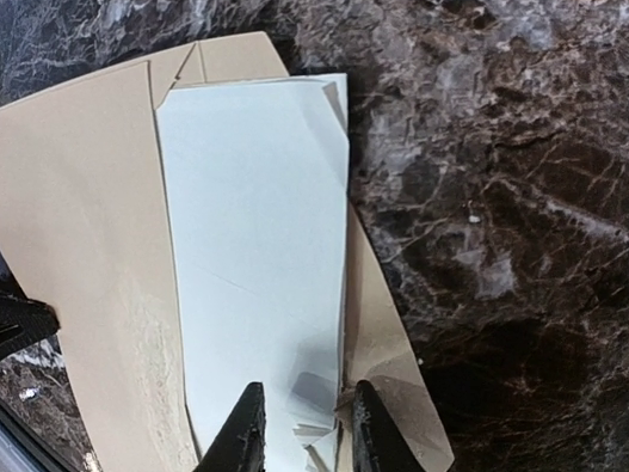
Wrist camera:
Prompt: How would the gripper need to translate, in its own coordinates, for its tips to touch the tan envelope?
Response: Estimate: 8.9 cm to the left, 4.0 cm up and 5.8 cm forward.

